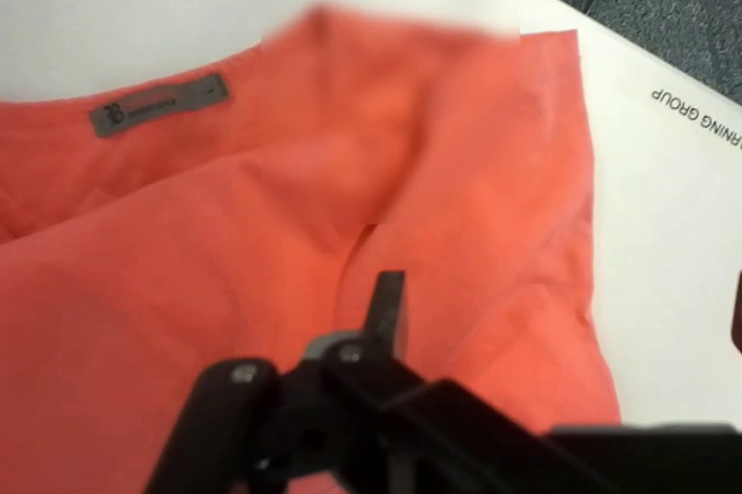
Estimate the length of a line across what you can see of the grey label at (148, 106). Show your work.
Real size ≈ 6.5 cm
Edges: (91, 124), (225, 82)
Apparent size = √((225 - 91)² + (124 - 82)²) = 140 px
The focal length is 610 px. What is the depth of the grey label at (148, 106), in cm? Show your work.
Depth = focal length × real size / apparent size = 610 × 6.5 / 140 = 28.3 cm
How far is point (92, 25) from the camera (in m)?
0.288
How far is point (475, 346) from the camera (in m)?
0.295
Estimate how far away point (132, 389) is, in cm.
28.8
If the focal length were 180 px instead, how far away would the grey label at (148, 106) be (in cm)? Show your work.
Depth = focal length × real size / apparent size = 180 × 6.5 / 140 = 8.4 cm
